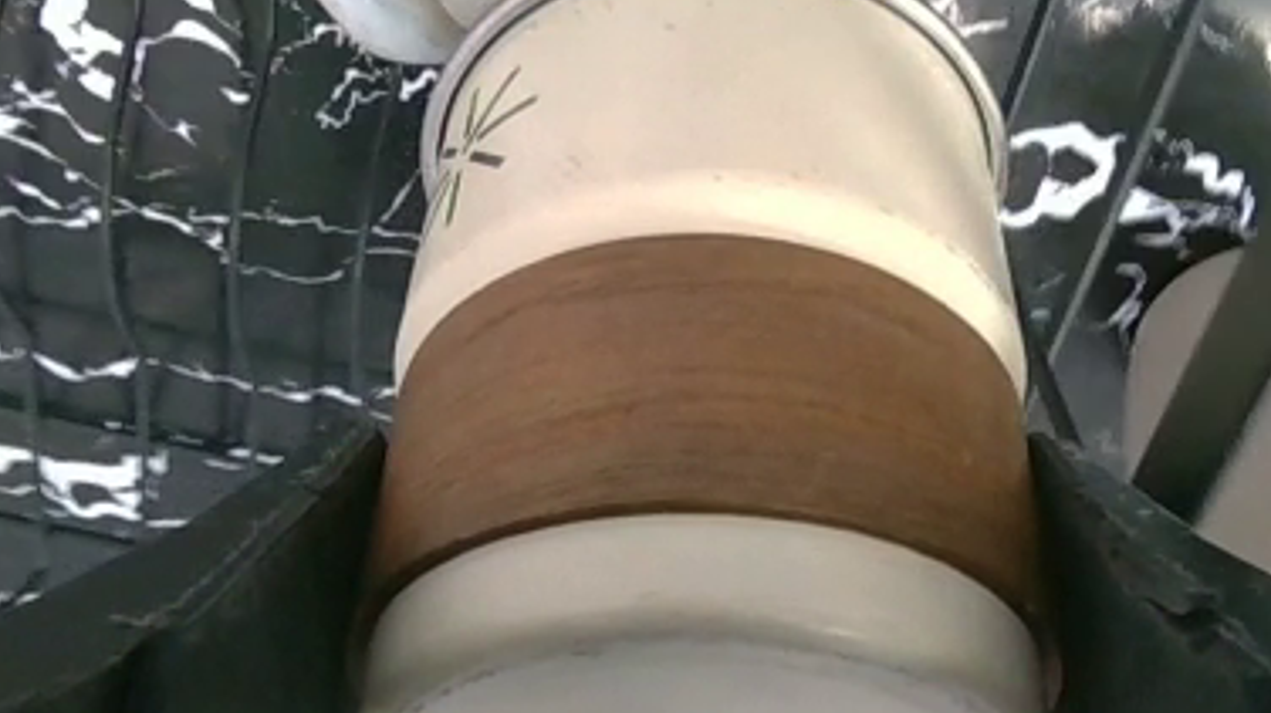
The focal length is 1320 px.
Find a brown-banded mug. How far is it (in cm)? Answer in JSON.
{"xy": [698, 451], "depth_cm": 10.8}
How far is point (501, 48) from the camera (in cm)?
15.8
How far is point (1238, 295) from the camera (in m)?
0.127
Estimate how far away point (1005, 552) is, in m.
0.118
